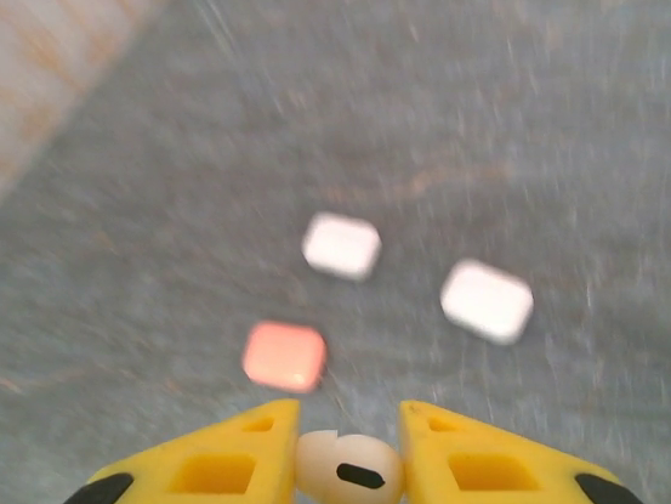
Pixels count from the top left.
**Question:** What's the range from the camera to the surface at (x=641, y=131), in meters? Return JSON.
**Answer:** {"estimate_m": 0.374}

**Question:** distance from camera to the surface at (x=30, y=269), in meters? Return JSON.
**Answer:** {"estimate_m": 0.484}

**Question:** The surface at (x=297, y=358) from the surface at (x=633, y=481), distance, in meters? Return JSON.
**Answer:** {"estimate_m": 0.224}

**Question:** For this image, is the surface at (x=29, y=202) less than 1 m away from the camera? Return JSON.
**Answer:** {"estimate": true}

**Question:** Please report the distance between the lens and the surface at (x=297, y=358). (Unit: meters) Return JSON.
**Answer:** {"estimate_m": 0.345}

